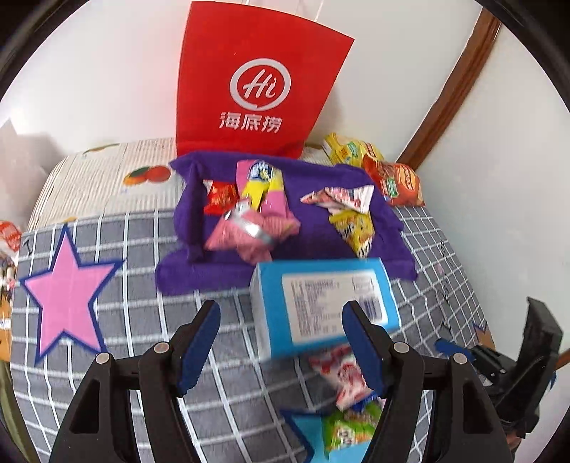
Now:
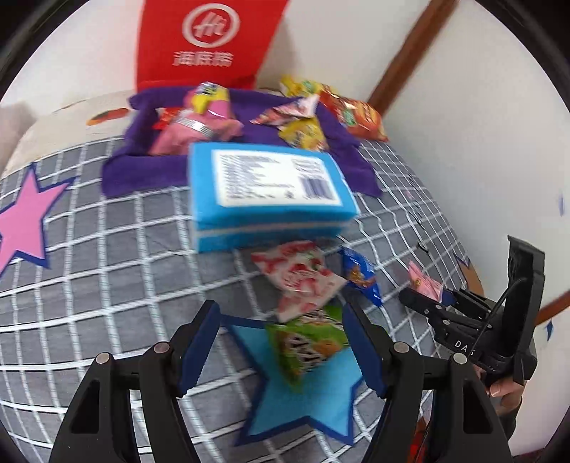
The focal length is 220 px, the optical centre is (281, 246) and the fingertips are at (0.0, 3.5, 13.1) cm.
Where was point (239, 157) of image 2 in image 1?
[305, 283]
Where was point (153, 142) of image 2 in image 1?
[207, 236]
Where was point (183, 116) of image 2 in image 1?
[240, 214]
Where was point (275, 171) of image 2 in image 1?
[337, 297]
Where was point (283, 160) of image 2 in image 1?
[342, 281]
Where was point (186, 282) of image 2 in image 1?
[252, 385]
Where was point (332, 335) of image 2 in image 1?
[368, 429]
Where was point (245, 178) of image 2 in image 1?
[313, 310]
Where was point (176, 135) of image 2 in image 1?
[233, 235]
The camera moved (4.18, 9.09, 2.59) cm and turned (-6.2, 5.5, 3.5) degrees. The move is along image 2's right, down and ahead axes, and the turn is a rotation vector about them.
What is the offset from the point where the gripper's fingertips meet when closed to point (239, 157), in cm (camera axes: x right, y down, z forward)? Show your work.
Same point in image 1: (305, 283)
Lens distortion: too large to triangulate
Depth ≈ 18.0 cm
Right of the camera ≈ -3.7 cm
Down from the camera ≈ -7.9 cm
Offset = (right, down, depth) - fingertips = (-3.7, -7.9, 18.0) - (0.0, 3.5, 13.1) = (-3.7, -11.4, 4.9) cm
If I closed now, would that point be between the fingertips? no
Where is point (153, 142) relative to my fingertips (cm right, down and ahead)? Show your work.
Same point in image 1: (207, 236)
Lens distortion: too large to triangulate
Depth ≈ 21.6 cm
Right of the camera ≈ -15.9 cm
Down from the camera ≈ -13.0 cm
Offset = (right, down, depth) - fingertips = (-15.9, -13.0, 21.6) - (0.0, 3.5, 13.1) = (-15.9, -16.5, 8.5) cm
If I closed now, would that point be between the fingertips? no
